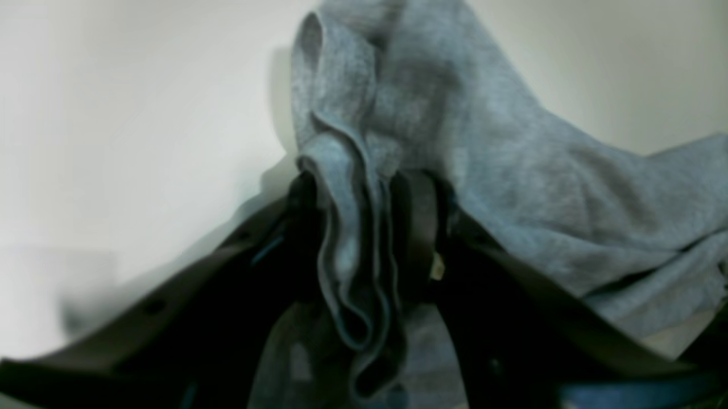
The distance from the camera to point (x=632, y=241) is 155 millimeters.
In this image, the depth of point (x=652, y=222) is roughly 157 millimeters.
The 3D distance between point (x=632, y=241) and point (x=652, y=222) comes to 16 millimeters.
